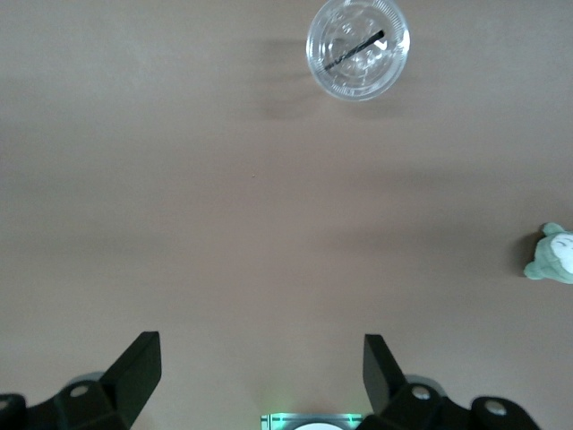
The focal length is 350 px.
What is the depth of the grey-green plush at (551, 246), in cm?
53.8
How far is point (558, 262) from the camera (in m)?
0.49
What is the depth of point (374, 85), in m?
0.34
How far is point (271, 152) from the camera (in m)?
0.50
